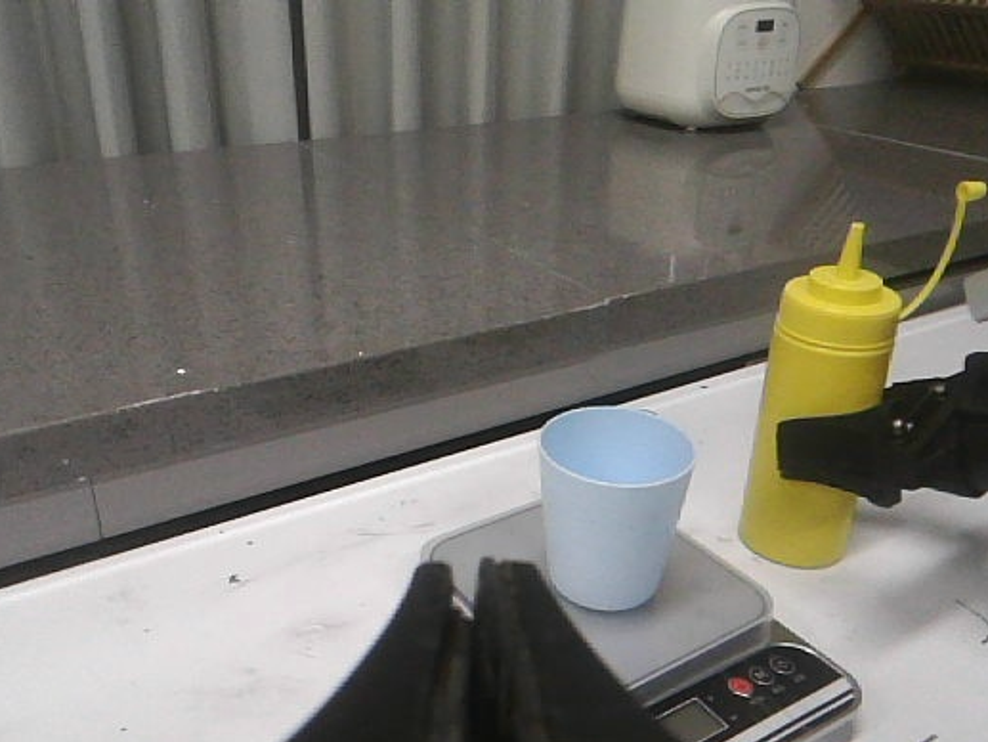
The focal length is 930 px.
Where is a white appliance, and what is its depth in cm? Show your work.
Location: (702, 62)
Edge pixels: (618, 64), (795, 64)
Span in pixels = 795 - 618 = 177 px
Real span ≈ 23.3 cm
Depth = focal length * real span / span in pixels = 930 * 23.3 / 177 = 122.4 cm
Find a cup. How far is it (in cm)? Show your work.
Location: (614, 463)
Edge pixels: (617, 408), (617, 609)
Span in pixels = 609 - 408 = 201 px
Real span ≈ 10.1 cm
Depth = focal length * real span / span in pixels = 930 * 10.1 / 201 = 46.7 cm
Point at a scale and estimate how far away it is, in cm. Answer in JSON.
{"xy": [736, 687], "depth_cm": 45.0}
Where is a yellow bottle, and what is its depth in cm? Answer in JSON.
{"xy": [837, 316], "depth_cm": 49.4}
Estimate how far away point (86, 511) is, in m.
0.557
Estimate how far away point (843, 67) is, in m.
1.648
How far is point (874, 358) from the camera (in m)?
0.496
